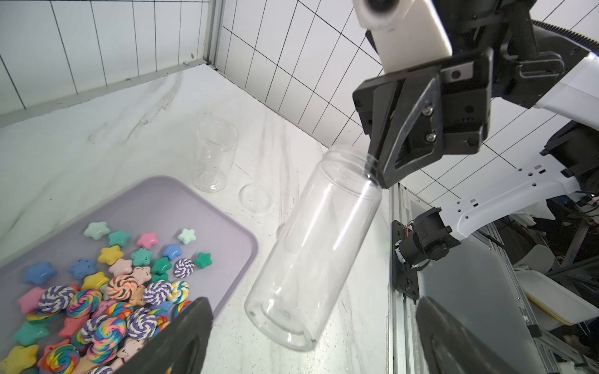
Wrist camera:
Please say if the lilac tray at x=161, y=208 is on the left or right of the tool.
left
Camera distance of the lilac tray at x=161, y=208? In mm, please. Roughly is fine.
~338 mm
